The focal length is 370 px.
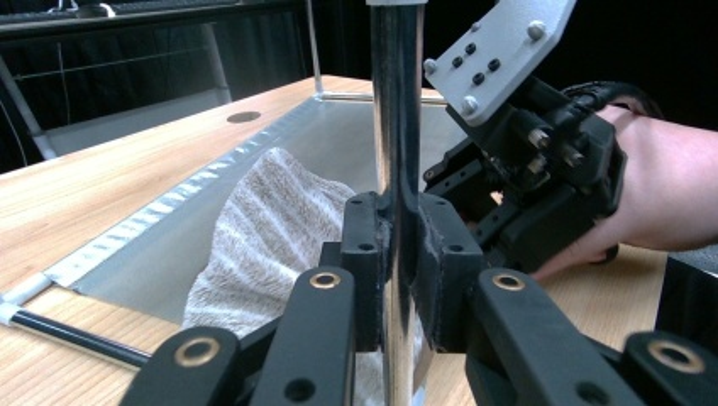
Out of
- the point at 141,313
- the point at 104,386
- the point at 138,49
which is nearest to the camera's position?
the point at 104,386

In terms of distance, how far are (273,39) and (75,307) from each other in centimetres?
227.5

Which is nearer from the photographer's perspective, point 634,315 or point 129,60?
point 634,315

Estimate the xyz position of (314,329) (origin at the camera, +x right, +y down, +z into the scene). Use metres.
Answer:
(-0.007, 0.020, 0.060)

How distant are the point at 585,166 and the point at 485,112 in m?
0.052

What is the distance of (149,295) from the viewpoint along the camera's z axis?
24.1cm

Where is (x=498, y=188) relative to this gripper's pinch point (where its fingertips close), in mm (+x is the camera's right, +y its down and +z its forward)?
(63, -15, 79)

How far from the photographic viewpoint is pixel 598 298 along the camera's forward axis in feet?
0.711

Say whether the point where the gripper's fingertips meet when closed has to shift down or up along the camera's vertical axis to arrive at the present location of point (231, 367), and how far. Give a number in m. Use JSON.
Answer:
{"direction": "down", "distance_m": 0.017}

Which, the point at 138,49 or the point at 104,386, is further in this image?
the point at 138,49

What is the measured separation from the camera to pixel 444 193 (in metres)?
0.208

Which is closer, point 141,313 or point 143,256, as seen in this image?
point 141,313

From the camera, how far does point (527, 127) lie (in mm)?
134

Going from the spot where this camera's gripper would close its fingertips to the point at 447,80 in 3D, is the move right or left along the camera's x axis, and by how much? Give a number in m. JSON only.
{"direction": "right", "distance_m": 0.027}

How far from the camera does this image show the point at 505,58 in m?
0.131

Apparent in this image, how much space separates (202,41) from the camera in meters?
1.720

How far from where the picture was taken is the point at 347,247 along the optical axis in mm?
81

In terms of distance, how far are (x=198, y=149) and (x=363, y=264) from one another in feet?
1.411

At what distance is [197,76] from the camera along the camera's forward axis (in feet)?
5.841

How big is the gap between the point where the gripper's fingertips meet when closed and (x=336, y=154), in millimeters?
309

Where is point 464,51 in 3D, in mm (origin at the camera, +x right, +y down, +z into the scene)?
(44, -63, 152)

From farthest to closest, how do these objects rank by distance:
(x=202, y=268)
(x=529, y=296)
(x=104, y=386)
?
1. (x=202, y=268)
2. (x=104, y=386)
3. (x=529, y=296)

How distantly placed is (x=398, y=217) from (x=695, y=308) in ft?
0.757

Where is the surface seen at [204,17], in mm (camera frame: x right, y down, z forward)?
(-537, -643, 1260)

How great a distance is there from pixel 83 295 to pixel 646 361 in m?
0.300

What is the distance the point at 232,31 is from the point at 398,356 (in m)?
2.240

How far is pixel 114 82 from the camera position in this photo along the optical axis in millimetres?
1606
